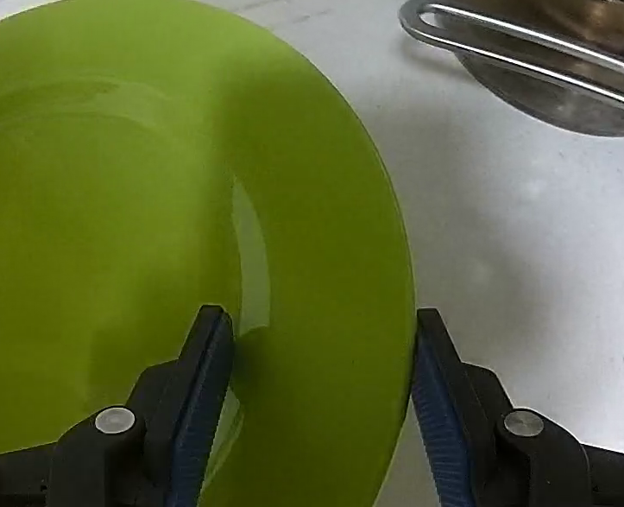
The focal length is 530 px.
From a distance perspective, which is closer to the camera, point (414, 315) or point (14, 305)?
point (414, 315)

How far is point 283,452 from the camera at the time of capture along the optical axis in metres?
0.100

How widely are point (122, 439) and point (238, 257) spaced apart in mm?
59

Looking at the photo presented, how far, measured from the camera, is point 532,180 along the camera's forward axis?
243 mm

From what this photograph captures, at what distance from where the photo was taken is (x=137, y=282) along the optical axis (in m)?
0.132

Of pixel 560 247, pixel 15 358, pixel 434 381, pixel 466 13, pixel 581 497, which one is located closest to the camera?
pixel 581 497

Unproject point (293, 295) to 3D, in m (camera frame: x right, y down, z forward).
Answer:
(-0.004, 0.009, 0.113)

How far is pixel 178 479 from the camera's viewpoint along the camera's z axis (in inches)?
2.90

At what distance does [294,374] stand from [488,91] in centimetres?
22.5

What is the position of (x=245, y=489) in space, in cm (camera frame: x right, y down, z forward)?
(-1.3, 4.8, 10.0)

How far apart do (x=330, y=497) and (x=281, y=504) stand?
0.40 inches

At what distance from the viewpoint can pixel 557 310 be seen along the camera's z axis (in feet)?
0.691

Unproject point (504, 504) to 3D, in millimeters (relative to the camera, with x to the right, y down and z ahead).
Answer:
(27, 36, 66)

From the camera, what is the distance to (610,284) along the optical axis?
21.4 cm

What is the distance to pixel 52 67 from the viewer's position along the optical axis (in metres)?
0.147

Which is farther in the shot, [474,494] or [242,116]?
[242,116]

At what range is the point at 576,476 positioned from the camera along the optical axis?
2.51 inches

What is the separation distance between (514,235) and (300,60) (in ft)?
0.477

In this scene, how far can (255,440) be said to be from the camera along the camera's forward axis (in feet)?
0.343

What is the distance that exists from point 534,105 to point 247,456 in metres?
0.229

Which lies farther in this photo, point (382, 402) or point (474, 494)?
point (382, 402)

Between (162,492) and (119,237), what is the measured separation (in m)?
0.084

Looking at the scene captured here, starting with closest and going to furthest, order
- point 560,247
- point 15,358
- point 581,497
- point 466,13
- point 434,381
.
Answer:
1. point 581,497
2. point 434,381
3. point 15,358
4. point 466,13
5. point 560,247
